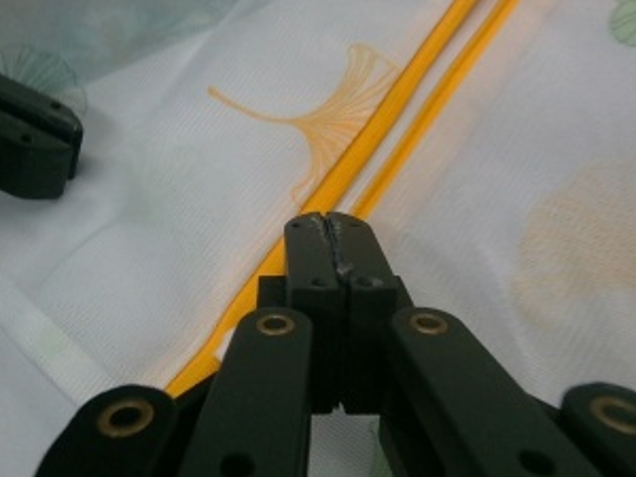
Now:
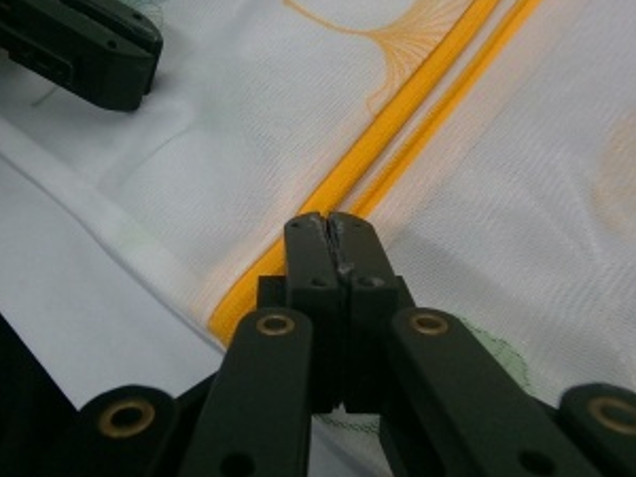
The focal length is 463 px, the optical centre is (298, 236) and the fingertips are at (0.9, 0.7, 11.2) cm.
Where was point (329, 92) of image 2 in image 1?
[256, 181]
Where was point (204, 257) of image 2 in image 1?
[131, 364]
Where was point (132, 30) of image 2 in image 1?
[49, 121]
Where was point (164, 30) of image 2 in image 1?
[87, 114]
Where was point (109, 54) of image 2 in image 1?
[22, 148]
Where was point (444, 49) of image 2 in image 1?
[367, 134]
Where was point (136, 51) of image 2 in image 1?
[53, 143]
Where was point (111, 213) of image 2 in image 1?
[31, 314]
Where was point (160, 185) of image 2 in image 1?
[83, 282]
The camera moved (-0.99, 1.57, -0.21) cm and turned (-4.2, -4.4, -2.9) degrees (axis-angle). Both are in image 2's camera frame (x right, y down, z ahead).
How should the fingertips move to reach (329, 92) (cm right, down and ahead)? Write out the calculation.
Match in image 1: (256, 181)
Lens distortion: small
Without the rotation = (256, 181) rotated by (4.2, 4.4, 2.9) degrees = (295, 145)
Parallax in y = 145 − 92 = 53 px
Pixels from centre = 145 − 236 = -91 px
Depth = (focal length × move down − pixels from centre × move ahead) / parallax = (463 × 1.57 − (-91) × (-0.21)) / 53 = (726.91 − 19.11) / 53 = 707.8 / 53 = 13.4 cm
Right of the camera = (x − centre x) × depth / focal length = (329 − 298) × 13.4 / 463 = 0.9 cm
Down from the camera = (y − centre y) × depth / focal length = (92 − 236) × 13.4 / 463 = -4.2 cm
Offset = (right, down, depth) − fingertips = (0.9, -4.2, 13.4) − (0.9, 0.7, 11.2) = (0.0, -4.9, 2.2) cm
Between the fingers? no
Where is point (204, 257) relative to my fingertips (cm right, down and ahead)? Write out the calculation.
Match in image 1: (131, 364)
Lens distortion: small
Without the rotation = (131, 364) rotated by (4.2, 4.4, 2.9) degrees = (167, 318)
Parallax in y = 318 − 257 = 61 px
Pixels from centre = 318 − 236 = 82 px
Depth = (focal length × move down − pixels from centre × move ahead) / parallax = (463 × 1.57 − 82 × (-0.21)) / 61 = (726.91 − (-17.22)) / 61 = 744.13 / 61 = 12.2 cm
Right of the camera = (x − centre x) × depth / focal length = (204 − 298) × 12.2 / 463 = -2.5 cm
Down from the camera = (y − centre y) × depth / focal length = (257 − 236) × 12.2 / 463 = 0.6 cm
Offset = (right, down, depth) − fingertips = (-2.5, 0.6, 12.2) − (0.9, 0.7, 11.2) = (-3.4, -0.1, 1.0) cm
Between the fingers? maybe
